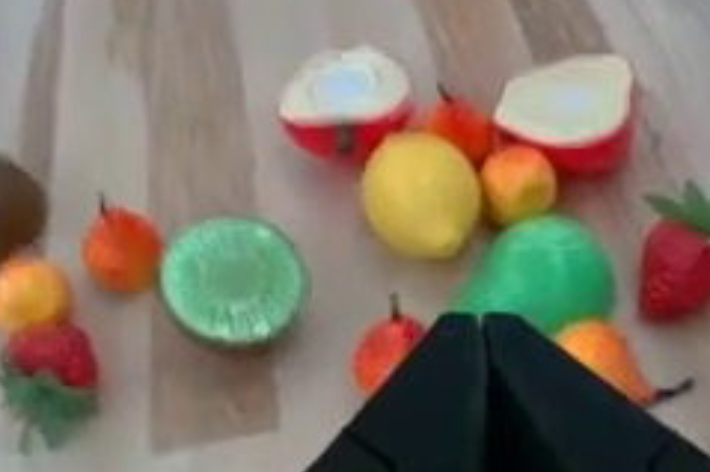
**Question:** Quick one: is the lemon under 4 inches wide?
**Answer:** Yep

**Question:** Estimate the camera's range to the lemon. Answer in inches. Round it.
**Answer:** 14 inches

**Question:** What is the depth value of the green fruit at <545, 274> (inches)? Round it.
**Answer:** 13 inches

